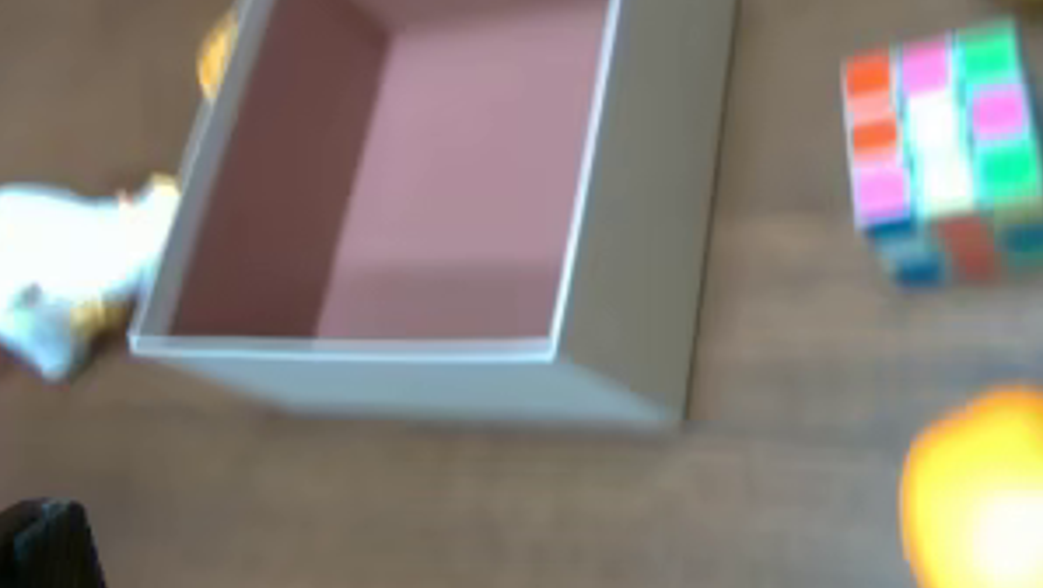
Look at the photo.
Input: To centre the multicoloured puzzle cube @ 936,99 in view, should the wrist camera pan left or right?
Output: right
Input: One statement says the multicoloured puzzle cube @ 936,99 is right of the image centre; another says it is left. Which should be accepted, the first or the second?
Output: the first
